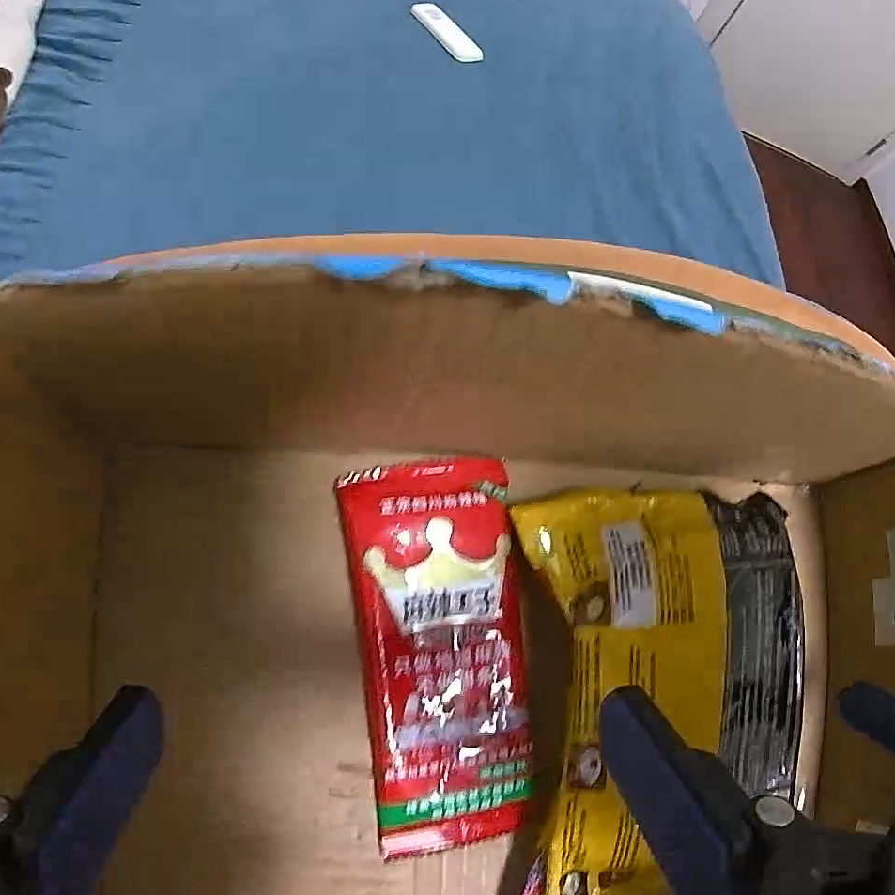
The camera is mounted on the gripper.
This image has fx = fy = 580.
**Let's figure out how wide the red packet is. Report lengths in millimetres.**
55 mm

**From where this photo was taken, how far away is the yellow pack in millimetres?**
176 mm

